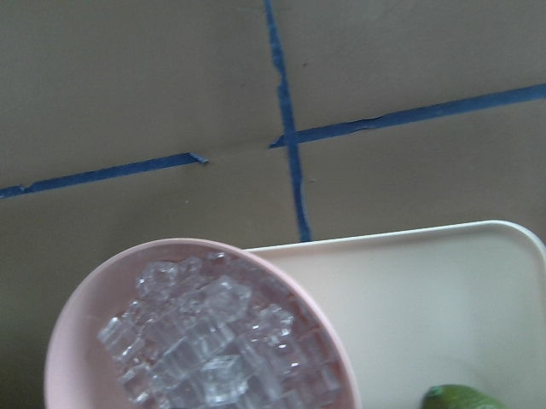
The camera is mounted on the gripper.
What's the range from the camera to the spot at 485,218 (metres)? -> 0.311
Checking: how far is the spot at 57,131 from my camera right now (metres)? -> 0.400
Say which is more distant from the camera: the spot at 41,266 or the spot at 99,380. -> spot at 41,266
